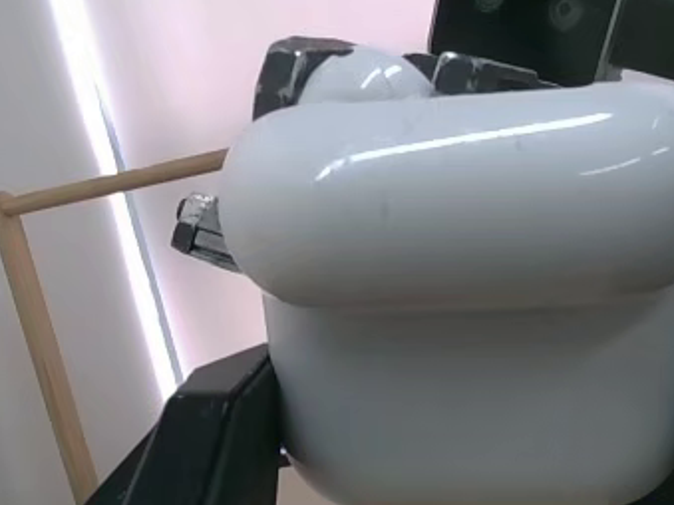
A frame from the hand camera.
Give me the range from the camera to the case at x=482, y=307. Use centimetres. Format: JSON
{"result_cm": 8.0}
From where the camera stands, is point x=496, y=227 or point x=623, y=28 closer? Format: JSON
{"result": "point x=496, y=227"}
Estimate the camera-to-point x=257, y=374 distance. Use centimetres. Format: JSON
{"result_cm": 9.0}
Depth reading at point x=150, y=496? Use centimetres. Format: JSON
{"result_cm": 6.7}
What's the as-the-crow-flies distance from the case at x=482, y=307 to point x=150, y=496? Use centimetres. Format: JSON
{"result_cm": 3.7}
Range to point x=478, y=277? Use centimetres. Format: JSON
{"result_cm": 7.6}
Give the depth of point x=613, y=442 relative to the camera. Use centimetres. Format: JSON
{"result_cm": 8.4}
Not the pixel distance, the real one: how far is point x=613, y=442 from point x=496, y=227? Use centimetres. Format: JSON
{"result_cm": 3.0}
